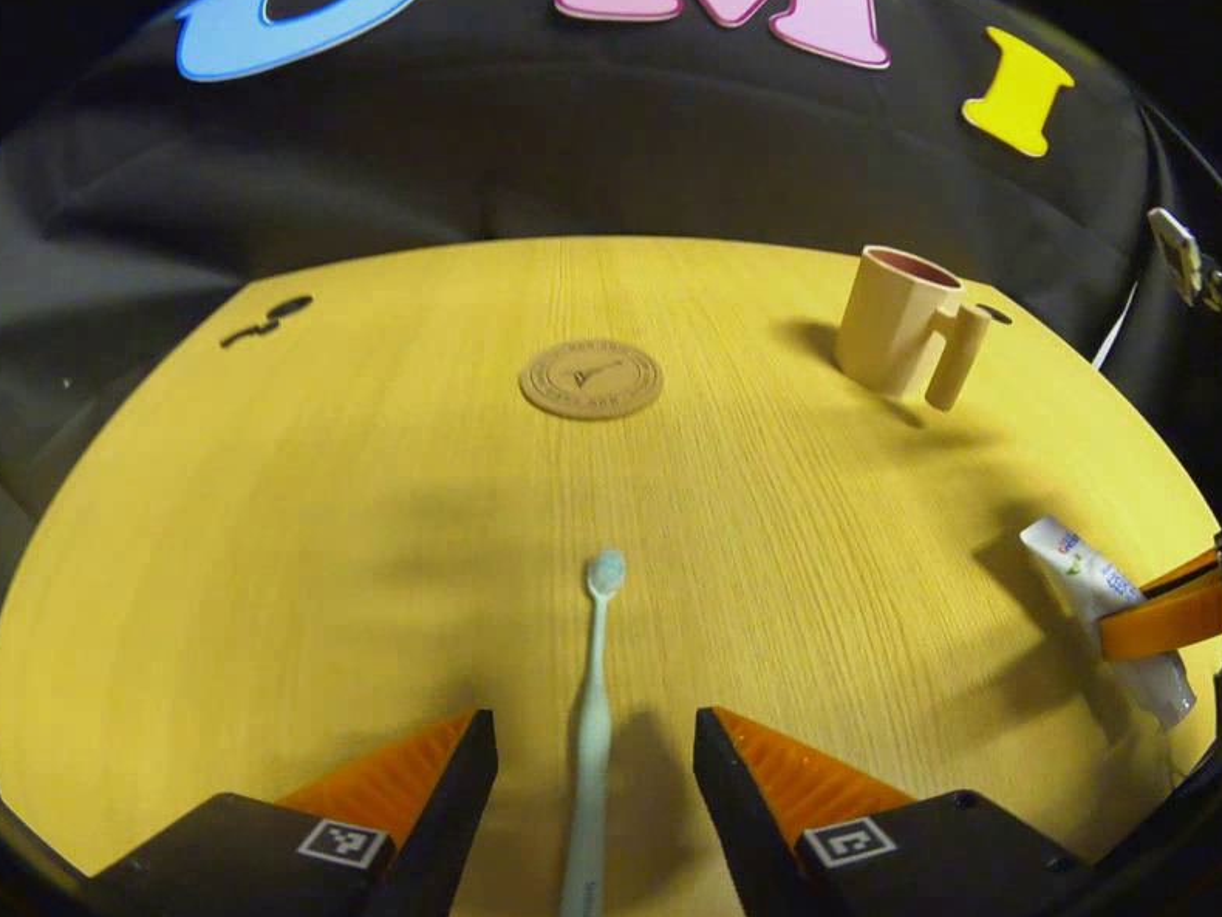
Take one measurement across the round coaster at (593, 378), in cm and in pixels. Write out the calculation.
Physical span ≈ 9.2 cm
Edges: (518, 380), (662, 380)
Apparent span = 662 − 518 = 144 px
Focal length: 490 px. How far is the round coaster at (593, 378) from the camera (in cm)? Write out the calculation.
Distance from the camera = focal length × physical span ÷ apparent span = 490 × 9.2 ÷ 144 = 31.3 cm
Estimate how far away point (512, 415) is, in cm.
28.0
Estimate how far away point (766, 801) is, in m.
0.085
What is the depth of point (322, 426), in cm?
27.2
